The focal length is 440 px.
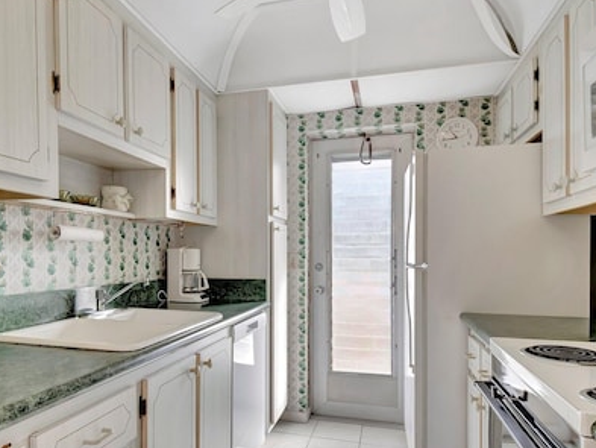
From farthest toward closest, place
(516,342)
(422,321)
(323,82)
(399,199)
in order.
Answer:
(399,199) > (323,82) > (422,321) > (516,342)

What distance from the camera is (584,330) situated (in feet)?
6.02

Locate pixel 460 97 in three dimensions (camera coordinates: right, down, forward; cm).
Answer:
(106, -83, 314)

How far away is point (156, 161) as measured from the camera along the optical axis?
207cm

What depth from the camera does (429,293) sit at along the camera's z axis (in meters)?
2.21

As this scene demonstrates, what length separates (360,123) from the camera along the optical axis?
3301 mm

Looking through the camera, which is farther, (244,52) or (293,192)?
(293,192)

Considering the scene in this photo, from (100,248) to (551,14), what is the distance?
2298 mm

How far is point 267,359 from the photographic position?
276 centimetres

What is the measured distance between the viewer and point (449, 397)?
85.0 inches

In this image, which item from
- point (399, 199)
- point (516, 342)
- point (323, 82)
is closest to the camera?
point (516, 342)

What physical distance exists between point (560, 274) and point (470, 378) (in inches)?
25.0

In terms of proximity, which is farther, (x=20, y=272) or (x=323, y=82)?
(x=323, y=82)

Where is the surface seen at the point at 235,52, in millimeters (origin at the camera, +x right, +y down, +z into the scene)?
(-406, -1064, 2791)

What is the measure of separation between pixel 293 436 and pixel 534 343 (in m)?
1.90

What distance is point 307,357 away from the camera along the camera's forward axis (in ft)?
10.6

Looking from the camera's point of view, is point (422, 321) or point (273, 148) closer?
point (422, 321)

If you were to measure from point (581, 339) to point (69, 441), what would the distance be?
1702 millimetres

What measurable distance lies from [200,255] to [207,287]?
29cm

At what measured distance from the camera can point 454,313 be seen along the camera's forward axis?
2.20 metres

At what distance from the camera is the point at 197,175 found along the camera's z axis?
252cm

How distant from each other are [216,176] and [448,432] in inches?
76.7

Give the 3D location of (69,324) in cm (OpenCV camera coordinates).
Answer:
(-95, 42, 168)
